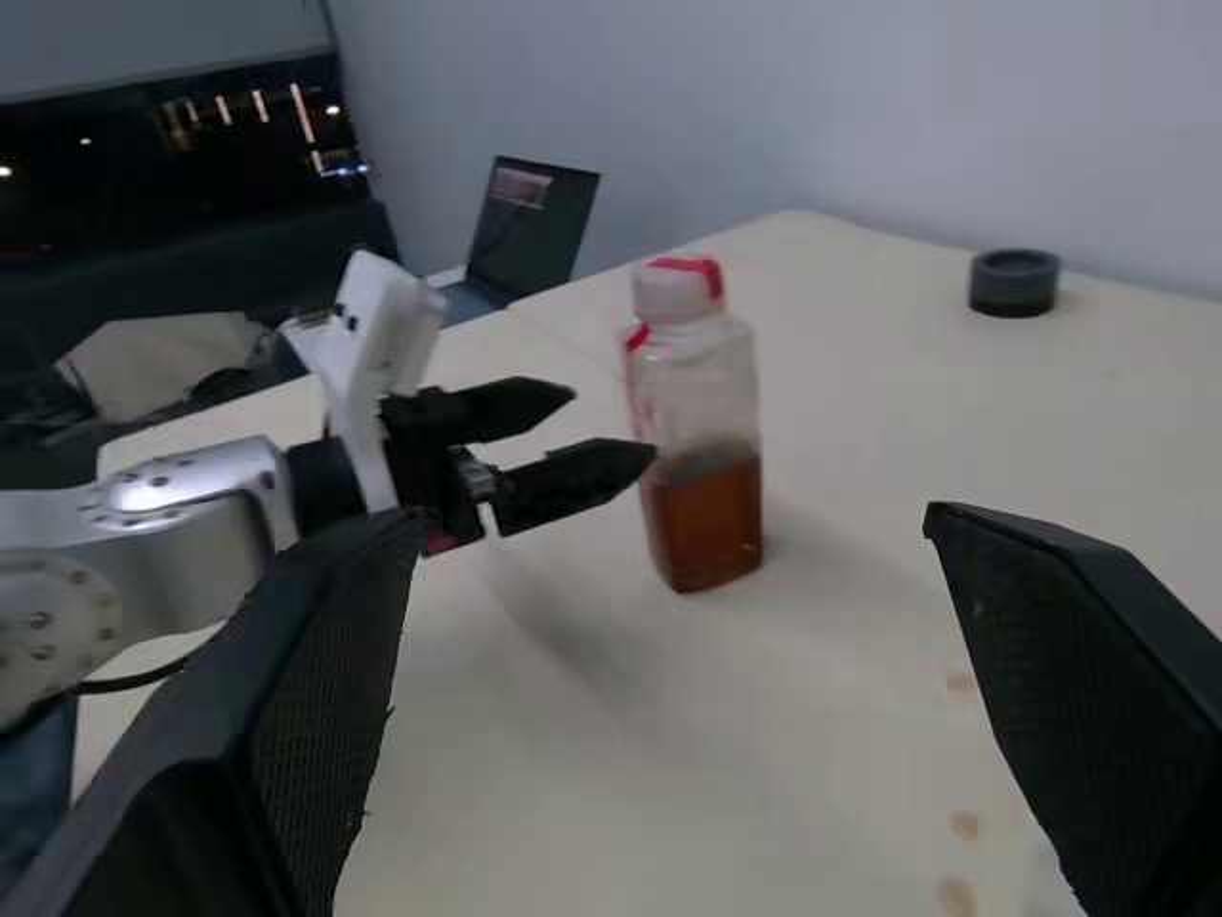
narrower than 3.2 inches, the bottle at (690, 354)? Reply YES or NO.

YES

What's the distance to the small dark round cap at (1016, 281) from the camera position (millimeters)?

Around 589 millimeters

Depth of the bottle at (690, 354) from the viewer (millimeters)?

Around 314 millimeters

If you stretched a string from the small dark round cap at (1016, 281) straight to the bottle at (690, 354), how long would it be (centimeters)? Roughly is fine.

Around 41 centimeters

